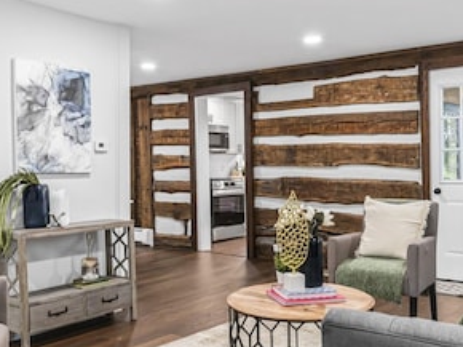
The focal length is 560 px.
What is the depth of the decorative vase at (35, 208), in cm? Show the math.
Opposite edges: (35, 183), (35, 228)
Physical size ≈ 30.6 cm
Apparent size = 228 - 183 = 45 px
Distance = focal length × physical size / apparent size = 560 × 30.6 / 45 = 380.8 cm
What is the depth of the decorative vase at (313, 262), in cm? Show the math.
Opposite edges: (313, 236), (312, 288)
Physical size ≈ 26.3 cm
Apparent size = √((313 - 312)² + (288 - 236)²) = 52 px
Distance = focal length × physical size / apparent size = 560 × 26.3 / 52 = 283.2 cm
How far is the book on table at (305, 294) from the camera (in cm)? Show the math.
Opposite edges: (267, 294), (343, 297)
Physical size ≈ 37.1 cm
Apparent size = √((343 - 267)² + (297 - 294)²) = 76 px
Distance = focal length × physical size / apparent size = 560 × 37.1 / 76 = 273.4 cm
